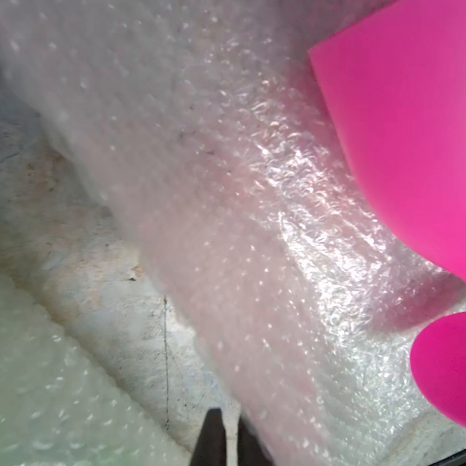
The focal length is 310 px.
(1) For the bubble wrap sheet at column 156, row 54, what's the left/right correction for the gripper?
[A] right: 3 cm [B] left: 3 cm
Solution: B
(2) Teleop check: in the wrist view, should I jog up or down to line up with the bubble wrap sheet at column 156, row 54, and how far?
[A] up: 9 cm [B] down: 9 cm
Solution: A
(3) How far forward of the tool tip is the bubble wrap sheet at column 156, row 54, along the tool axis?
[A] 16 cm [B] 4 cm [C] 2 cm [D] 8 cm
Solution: D
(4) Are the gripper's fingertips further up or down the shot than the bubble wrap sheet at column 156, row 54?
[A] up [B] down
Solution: B
